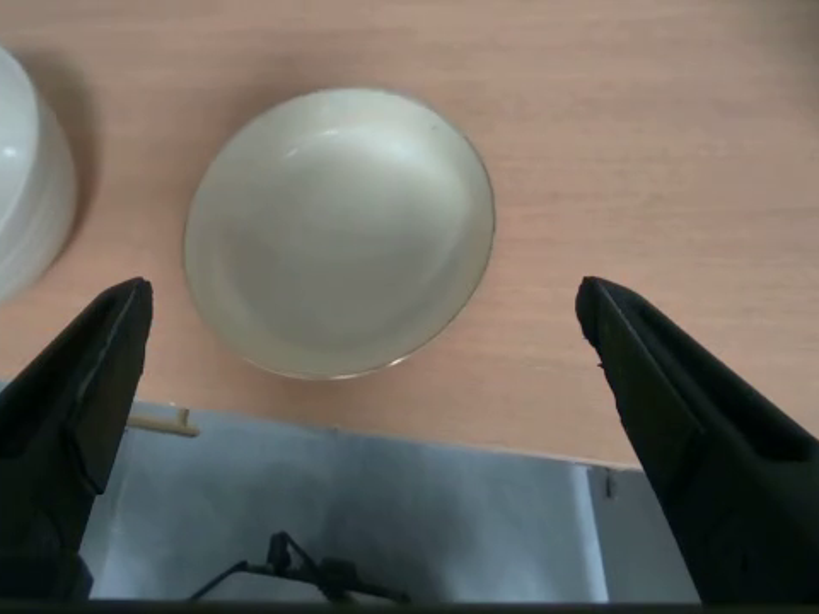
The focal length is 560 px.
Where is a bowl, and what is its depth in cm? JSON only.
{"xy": [342, 220], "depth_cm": 25.5}
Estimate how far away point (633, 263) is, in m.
0.23
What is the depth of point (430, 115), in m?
0.26
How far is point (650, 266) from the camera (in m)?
0.23
